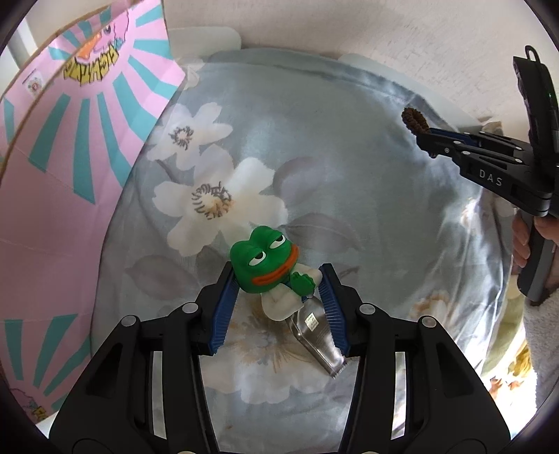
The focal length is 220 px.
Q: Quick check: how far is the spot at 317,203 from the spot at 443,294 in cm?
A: 17.8
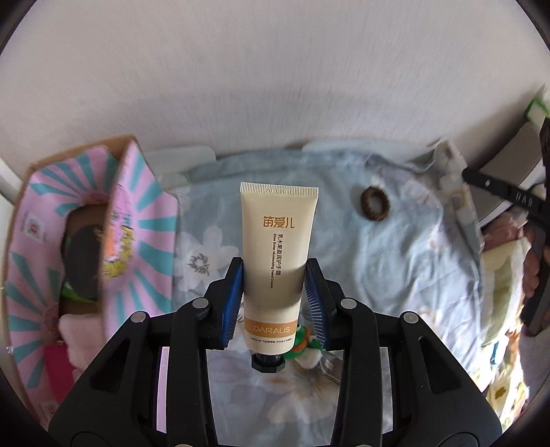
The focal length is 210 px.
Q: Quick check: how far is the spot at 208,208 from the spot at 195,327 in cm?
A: 19.7
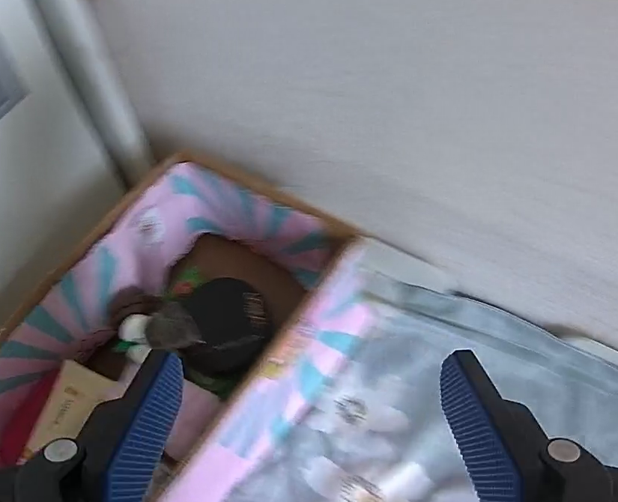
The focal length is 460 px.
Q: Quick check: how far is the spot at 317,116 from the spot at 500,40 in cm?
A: 15.3
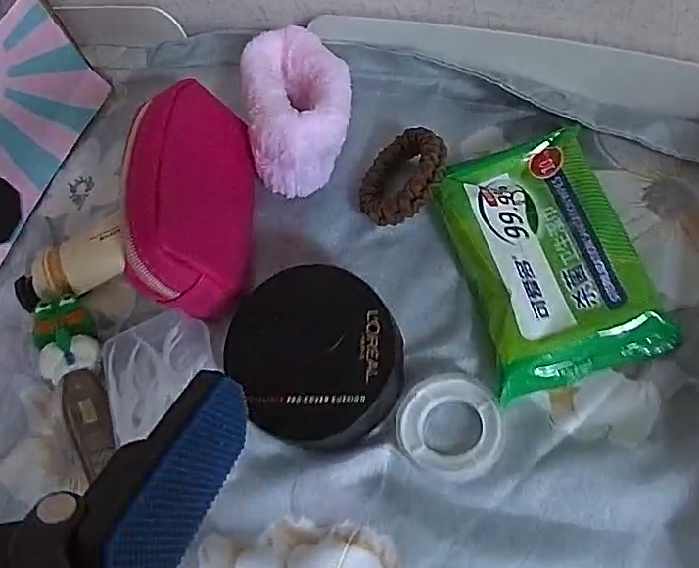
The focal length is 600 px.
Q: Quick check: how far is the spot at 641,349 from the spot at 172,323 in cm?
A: 19.7
